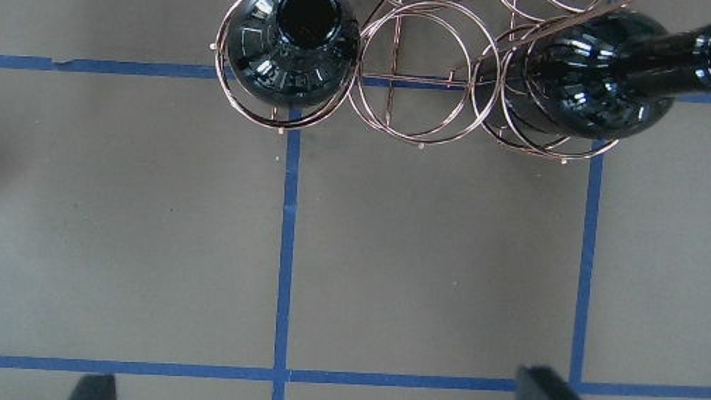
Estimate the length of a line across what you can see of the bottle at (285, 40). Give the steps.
Physical size ≈ 6.9 cm
Edge pixels: (227, 40), (358, 40)
Size in pixels = 358 - 227 = 131 px
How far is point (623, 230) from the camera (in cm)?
51.5
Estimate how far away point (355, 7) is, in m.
0.502
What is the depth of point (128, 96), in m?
0.505
